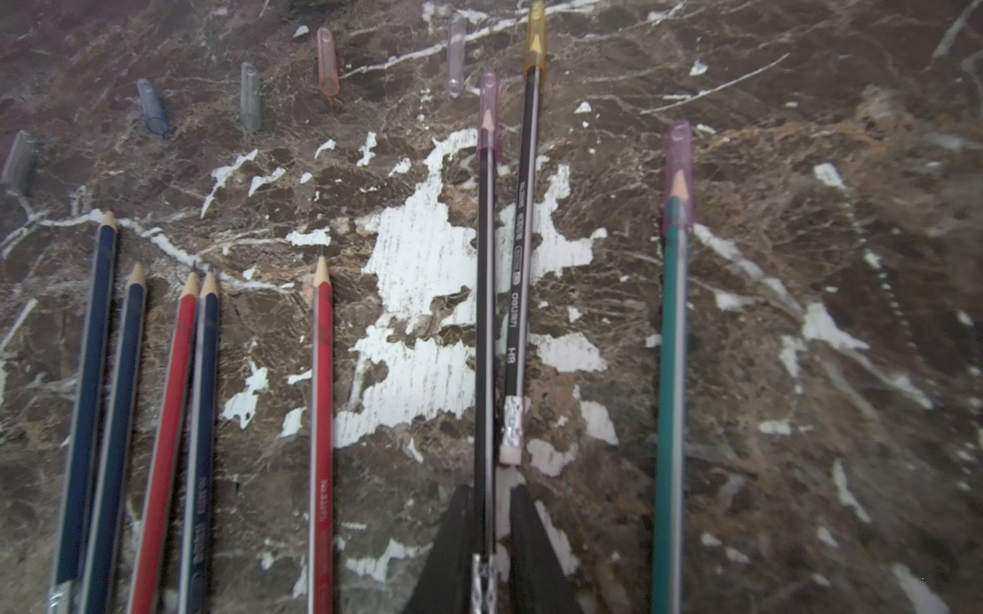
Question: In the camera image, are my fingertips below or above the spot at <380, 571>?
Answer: Above.

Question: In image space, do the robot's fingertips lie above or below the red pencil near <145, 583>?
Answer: Above.

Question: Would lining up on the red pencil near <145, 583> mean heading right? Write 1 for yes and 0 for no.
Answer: 0

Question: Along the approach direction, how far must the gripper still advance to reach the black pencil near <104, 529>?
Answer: 0.5 in.

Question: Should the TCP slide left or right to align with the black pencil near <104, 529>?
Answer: Left.

